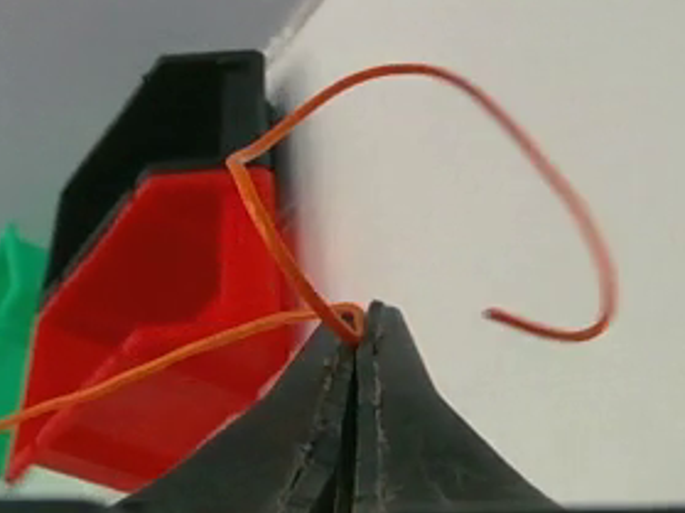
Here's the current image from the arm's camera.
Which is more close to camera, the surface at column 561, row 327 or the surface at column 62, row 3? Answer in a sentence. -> Pretty sure it's the surface at column 561, row 327.
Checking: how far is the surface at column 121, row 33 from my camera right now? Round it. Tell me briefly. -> Estimated at 71 centimeters.
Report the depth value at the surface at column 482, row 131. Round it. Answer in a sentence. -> It's roughly 43 centimeters from the lens.
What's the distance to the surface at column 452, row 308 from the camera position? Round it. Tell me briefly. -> 40 centimeters from the camera.
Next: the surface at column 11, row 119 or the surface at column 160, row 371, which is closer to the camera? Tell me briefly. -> Looks like the surface at column 160, row 371.
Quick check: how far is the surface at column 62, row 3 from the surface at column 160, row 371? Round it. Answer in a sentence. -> It's about 33 centimeters.
